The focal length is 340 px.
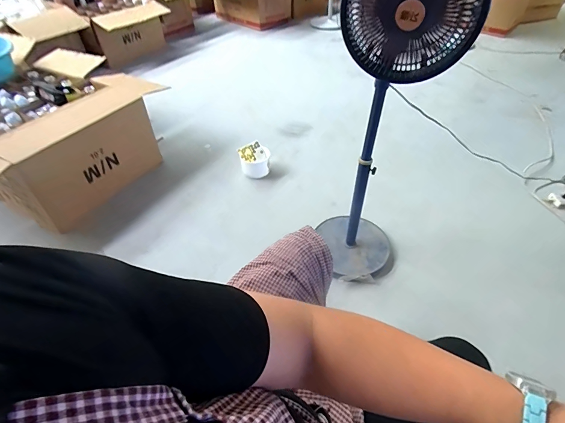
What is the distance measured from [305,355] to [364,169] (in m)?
0.847

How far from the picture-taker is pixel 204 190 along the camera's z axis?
166.1 cm

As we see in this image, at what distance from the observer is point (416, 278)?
1762mm

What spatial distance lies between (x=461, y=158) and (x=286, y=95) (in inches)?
45.61

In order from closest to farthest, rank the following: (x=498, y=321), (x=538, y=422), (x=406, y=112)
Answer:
(x=538, y=422) < (x=498, y=321) < (x=406, y=112)

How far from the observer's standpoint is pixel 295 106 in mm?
2204

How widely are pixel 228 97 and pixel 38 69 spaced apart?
1.198 metres

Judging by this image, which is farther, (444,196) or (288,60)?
(288,60)

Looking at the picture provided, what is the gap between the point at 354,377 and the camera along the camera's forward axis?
0.314 meters

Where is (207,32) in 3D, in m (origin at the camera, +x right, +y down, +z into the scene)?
(-0.552, -1.317, 2.565)

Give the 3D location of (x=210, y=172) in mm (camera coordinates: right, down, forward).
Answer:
(-362, -195, 1734)

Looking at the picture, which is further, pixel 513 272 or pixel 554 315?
pixel 513 272

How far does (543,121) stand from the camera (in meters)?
2.014

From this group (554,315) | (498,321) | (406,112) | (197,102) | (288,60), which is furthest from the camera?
(288,60)

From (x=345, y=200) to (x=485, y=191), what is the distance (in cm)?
68.7

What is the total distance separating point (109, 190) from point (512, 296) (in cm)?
175.9

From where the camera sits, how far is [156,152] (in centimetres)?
154.9

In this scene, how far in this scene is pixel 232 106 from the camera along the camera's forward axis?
222.1 cm

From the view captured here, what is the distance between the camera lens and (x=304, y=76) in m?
2.305

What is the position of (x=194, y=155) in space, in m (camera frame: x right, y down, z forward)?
(-0.455, -0.290, 1.783)

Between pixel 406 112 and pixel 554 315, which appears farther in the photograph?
pixel 406 112

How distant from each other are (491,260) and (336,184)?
0.825 meters

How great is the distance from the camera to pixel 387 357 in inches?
12.11
